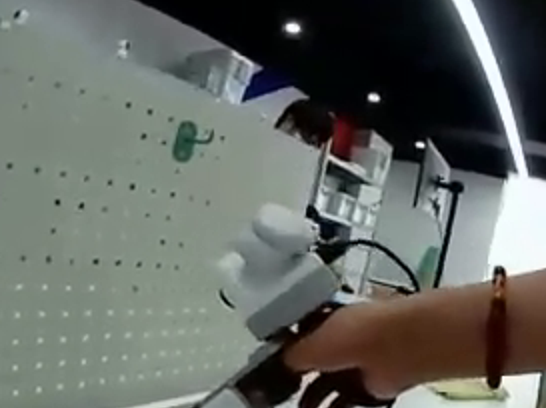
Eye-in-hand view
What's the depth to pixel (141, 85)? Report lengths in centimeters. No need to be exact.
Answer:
40 cm.
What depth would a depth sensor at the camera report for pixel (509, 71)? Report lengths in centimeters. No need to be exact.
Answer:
336 cm.
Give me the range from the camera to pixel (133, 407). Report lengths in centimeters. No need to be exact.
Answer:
43 cm.
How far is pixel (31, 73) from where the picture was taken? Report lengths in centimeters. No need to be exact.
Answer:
31 cm.
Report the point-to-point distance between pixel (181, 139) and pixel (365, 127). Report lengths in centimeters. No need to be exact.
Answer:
501 cm.
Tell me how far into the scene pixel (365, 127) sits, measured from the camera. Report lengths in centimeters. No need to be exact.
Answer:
521 cm.
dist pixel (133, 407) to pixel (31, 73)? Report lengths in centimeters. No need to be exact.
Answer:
37 cm.
